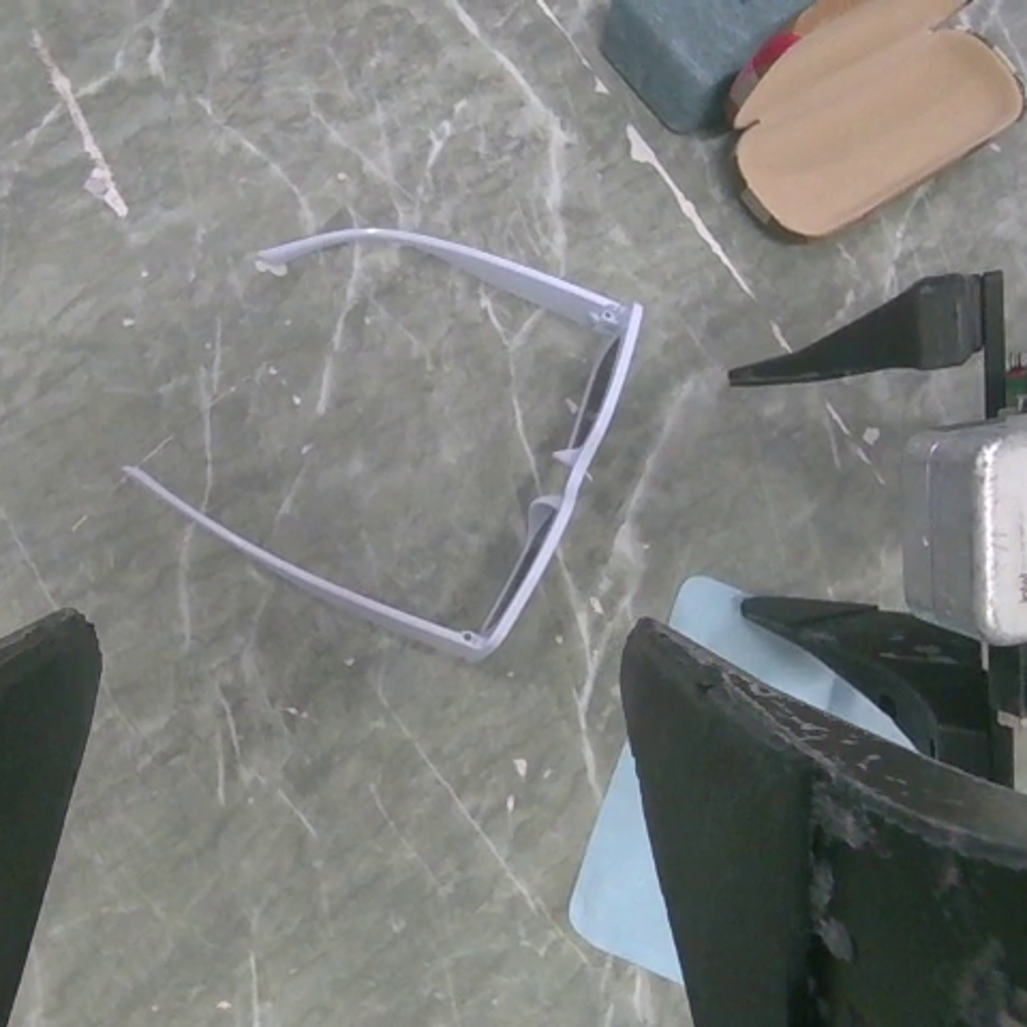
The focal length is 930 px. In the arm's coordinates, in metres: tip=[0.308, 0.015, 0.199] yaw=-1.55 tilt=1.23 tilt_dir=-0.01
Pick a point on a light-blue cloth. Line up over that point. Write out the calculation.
Light-blue cloth: at (619, 908)
Going straight down, the gripper lands at: (325, 746)
Gap right in the image ≈ 0.104 m
Gap up in the image ≈ -0.053 m
Image right, in the arm's axes = (cos(yaw), sin(yaw)) = (cos(-1.55), sin(-1.55)) = (0.021, -1.000)
Image up, in the arm's axes = (-sin(yaw), cos(yaw)) = (1.000, 0.021)
Move = gap right * image right + gap up * image up = 0.104 * (0.021, -1.000) + (-0.053) * (1.000, 0.021) = (-0.051, -0.105) m
New position = tip + move = (0.308, 0.015) + (-0.051, -0.105) = (0.257, -0.090) m
Distance to move = sqrt((-0.051)^2 + (-0.105)^2) = 0.117 m
Already lined up (within 0.02 m)? 0.117 >= 0.02, so no
